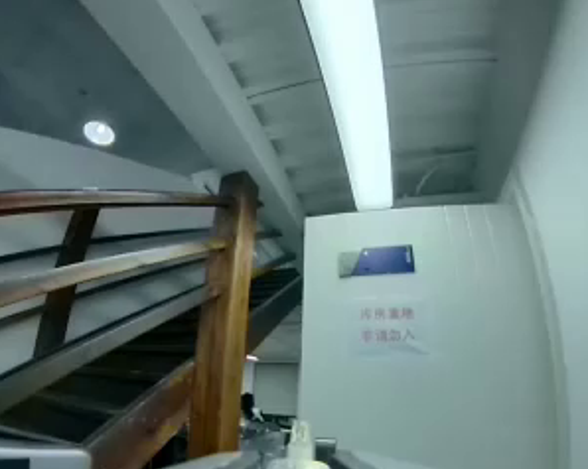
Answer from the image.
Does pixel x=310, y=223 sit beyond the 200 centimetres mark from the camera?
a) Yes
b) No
b)
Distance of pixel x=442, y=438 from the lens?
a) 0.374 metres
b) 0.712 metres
b)
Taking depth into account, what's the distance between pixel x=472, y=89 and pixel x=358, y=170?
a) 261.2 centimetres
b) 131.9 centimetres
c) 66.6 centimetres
c)
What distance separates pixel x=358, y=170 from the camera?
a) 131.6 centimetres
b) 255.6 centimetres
a)
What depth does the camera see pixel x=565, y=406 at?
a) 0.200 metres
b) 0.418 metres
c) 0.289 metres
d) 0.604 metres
d)
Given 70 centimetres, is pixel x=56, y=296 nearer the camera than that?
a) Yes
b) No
b)
